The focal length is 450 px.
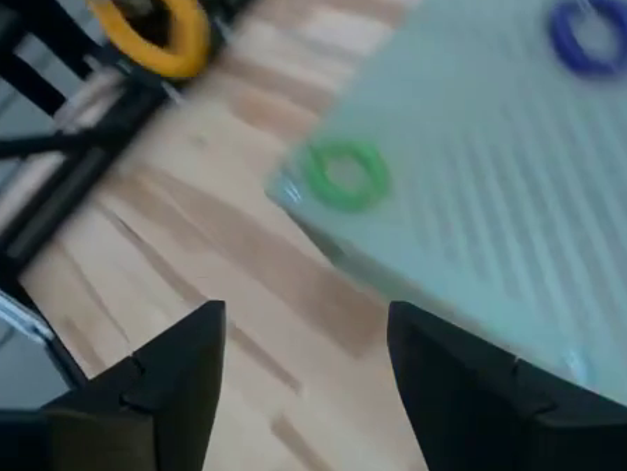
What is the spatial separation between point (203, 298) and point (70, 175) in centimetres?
27.7

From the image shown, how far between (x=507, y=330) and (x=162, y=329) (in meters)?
0.33

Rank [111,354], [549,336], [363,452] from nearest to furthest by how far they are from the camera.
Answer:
1. [549,336]
2. [363,452]
3. [111,354]

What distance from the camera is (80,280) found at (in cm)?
50.1

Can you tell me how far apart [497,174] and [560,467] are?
21.4 centimetres

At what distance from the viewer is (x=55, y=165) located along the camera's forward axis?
22.59 inches

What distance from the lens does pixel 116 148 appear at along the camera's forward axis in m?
0.56

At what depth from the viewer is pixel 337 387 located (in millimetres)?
365

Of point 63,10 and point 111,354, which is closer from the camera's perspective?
point 111,354

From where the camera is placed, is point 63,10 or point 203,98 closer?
point 203,98

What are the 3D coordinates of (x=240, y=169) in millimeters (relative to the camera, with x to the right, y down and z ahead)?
(-81, -72, 494)

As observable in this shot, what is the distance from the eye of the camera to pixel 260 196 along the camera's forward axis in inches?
18.52

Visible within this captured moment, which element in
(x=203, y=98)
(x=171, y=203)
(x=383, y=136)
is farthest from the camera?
(x=203, y=98)

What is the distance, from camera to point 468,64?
0.29 metres

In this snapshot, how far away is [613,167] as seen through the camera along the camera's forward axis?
235 mm

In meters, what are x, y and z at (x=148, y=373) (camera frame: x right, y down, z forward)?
(-0.025, 0.021, 0.066)

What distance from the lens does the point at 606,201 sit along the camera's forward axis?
0.23 m

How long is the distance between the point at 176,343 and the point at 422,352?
0.05 m

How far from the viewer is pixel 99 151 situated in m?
0.56

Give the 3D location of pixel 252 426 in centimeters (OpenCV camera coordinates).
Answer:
(-5.2, 15.9, 37.1)

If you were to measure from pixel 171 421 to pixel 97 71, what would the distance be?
0.70m

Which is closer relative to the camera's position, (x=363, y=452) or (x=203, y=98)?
(x=363, y=452)

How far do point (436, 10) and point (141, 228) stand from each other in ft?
1.20
